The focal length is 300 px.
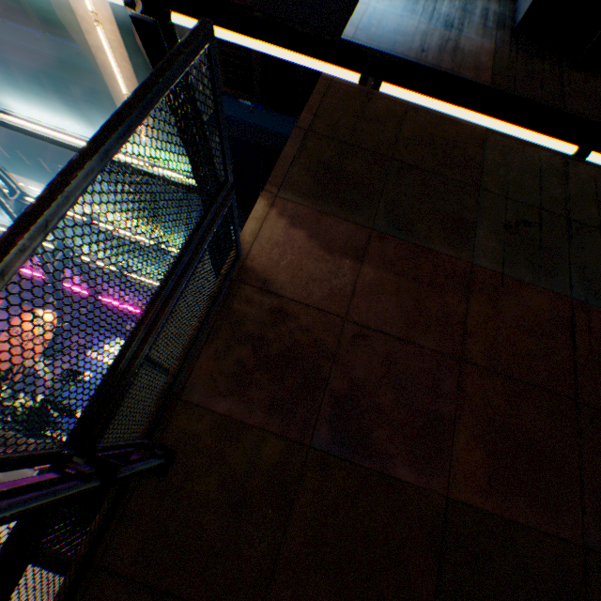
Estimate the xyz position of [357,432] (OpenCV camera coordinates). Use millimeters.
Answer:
(623, 1447, 3295)

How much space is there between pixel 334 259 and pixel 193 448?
2.79 metres

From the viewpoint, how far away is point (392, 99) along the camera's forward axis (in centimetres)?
562

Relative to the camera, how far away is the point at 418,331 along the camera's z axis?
12.6 feet

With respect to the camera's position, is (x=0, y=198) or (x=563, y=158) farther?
(x=0, y=198)

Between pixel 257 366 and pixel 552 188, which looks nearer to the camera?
pixel 257 366

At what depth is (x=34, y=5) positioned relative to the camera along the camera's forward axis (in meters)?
13.0

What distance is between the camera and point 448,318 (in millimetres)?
3963

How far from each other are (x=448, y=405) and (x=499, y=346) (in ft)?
3.63

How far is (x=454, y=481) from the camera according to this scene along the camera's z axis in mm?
3215

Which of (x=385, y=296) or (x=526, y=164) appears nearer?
(x=385, y=296)

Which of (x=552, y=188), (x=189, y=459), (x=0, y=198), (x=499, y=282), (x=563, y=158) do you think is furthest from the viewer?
(x=0, y=198)

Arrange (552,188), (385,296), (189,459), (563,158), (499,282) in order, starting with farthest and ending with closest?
(563,158)
(552,188)
(499,282)
(385,296)
(189,459)

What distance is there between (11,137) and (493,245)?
1086 inches

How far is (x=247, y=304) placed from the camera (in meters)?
3.72

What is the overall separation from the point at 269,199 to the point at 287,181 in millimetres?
455

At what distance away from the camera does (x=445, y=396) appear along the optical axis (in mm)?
3559

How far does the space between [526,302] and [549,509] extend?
8.08 feet

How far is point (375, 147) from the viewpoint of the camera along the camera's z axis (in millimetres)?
5059

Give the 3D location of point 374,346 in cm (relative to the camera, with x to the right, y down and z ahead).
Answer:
(91, 56, 370)

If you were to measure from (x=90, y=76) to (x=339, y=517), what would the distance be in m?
22.3

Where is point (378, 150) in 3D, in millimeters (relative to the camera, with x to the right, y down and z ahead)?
(1316, -2514, 5043)

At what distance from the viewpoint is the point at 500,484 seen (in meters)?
3.26
